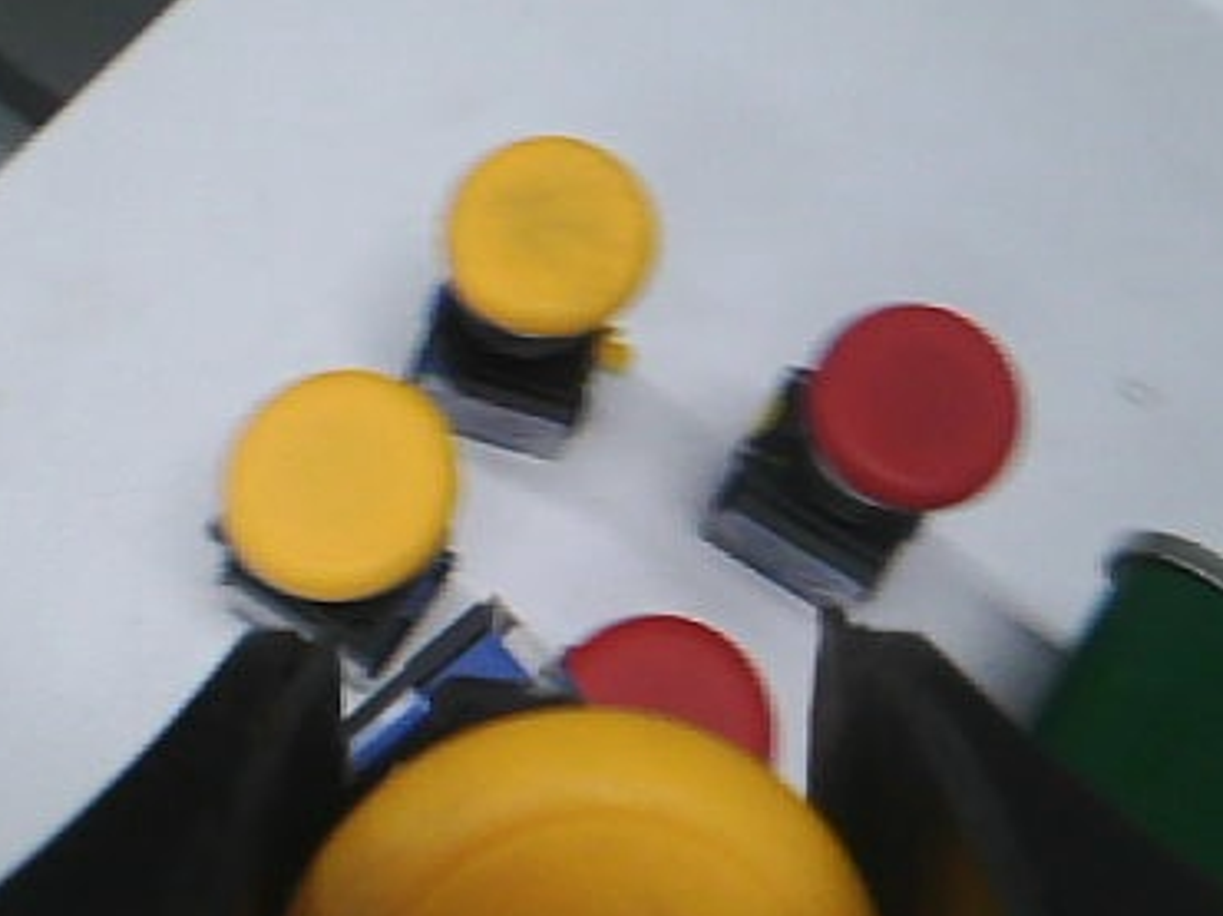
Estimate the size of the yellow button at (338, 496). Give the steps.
Physical size ~ 3.7 cm
Endpoints: (338, 372), (338, 600)
Apparent size = 600 - 372 = 228 px
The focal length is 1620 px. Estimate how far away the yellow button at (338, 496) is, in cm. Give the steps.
Distance from the camera = focal length * physical size / apparent size = 1620 * 3.7 / 228 = 26.3 cm
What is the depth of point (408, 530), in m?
0.255
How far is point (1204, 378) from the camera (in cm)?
36.8
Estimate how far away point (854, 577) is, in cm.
31.3
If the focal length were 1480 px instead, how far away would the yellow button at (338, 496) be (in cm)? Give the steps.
Distance from the camera = focal length * physical size / apparent size = 1480 * 3.7 / 228 = 24.0 cm
